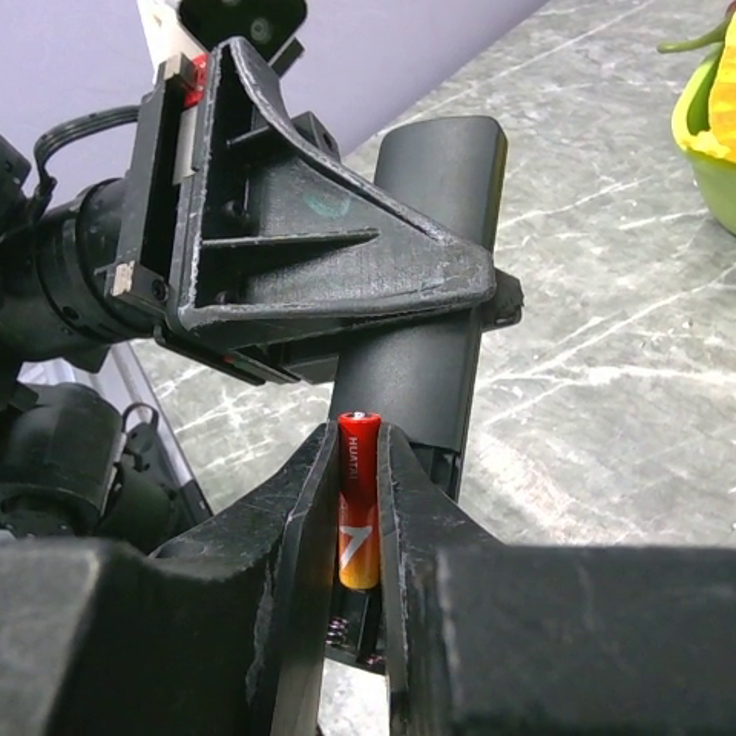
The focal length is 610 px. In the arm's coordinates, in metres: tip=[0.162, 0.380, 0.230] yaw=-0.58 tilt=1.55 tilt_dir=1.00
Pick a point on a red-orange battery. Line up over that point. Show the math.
Red-orange battery: at (358, 428)
Going straight down, the gripper lands at: (541, 646)
Error right in the picture ~ 0.005 m, ignoring height (the point only appears left of the landing spot because of the viewpoint)
Error up in the picture ~ -0.004 m
Picture right, in the arm's axes = (cos(yaw), sin(yaw)) = (cos(-0.58), sin(-0.58)) = (0.836, -0.548)
Picture up, in the arm's axes = (-sin(yaw), cos(yaw)) = (0.548, 0.836)
Move = error right * picture right + error up * picture up = 0.005 * (0.836, -0.548) + (-0.004) * (0.548, 0.836) = (0.002, -0.006) m
Goal = tip + move = (0.162, 0.380) + (0.002, -0.006) = (0.164, 0.374) m
Length of the move = sqrt(0.002**2 + (-0.006)**2) = 0.006 m
Lined up before the move (within 0.02 m)? 0.006 < 0.02, so yes
